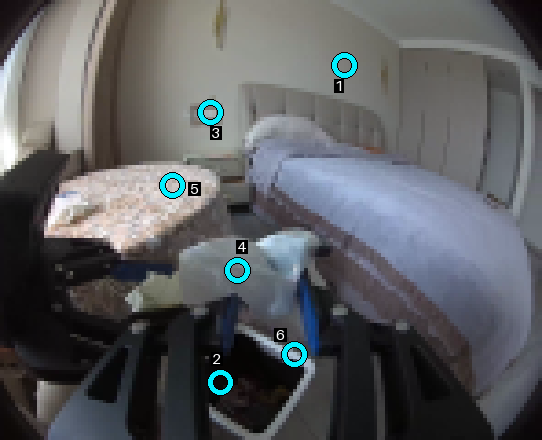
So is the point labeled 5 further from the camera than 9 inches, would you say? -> Yes.
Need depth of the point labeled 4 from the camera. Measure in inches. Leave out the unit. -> 3.8
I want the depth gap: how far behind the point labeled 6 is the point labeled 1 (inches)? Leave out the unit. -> 56.7
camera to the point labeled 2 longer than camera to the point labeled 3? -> No.
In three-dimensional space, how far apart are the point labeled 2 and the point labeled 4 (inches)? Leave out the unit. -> 20.9
